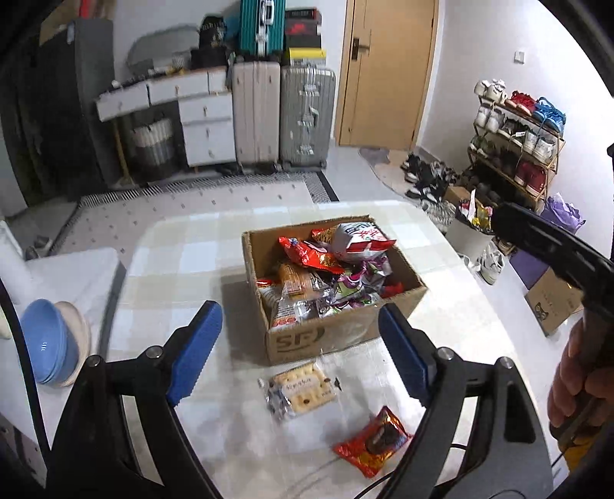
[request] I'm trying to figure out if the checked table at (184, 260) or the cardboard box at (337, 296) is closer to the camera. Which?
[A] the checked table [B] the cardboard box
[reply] [B]
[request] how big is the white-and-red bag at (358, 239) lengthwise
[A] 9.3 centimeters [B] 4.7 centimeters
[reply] [A]
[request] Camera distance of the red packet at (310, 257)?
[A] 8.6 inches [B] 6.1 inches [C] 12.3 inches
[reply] [C]
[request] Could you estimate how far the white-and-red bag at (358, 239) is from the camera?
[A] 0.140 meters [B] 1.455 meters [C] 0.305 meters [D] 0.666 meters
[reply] [C]
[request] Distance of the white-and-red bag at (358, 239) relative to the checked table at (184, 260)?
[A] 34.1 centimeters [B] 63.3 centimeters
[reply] [A]
